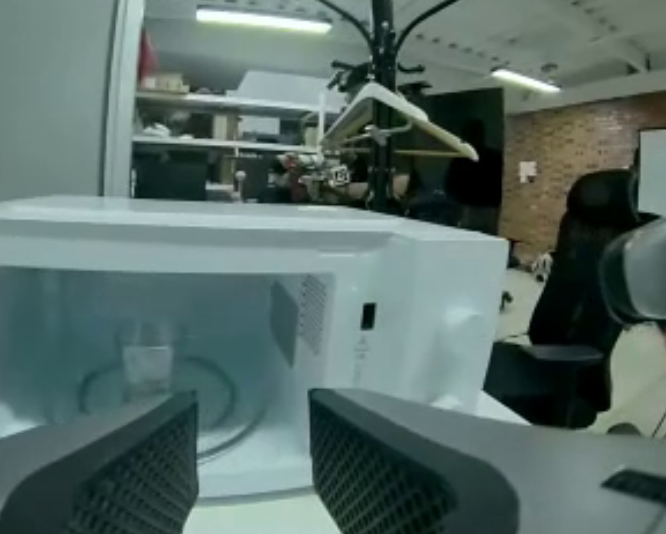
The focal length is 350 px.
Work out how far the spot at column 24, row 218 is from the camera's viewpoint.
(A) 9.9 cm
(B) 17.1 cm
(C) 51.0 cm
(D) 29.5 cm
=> B
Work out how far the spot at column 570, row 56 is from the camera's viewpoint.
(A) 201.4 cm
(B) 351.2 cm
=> B
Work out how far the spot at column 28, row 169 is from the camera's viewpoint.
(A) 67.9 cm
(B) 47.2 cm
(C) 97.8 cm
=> B
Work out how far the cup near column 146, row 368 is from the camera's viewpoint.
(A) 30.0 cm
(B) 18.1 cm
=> A
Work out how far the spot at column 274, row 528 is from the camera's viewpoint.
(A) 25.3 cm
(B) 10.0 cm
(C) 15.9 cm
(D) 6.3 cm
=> A
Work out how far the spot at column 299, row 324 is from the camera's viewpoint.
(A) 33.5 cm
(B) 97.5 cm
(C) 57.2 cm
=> A
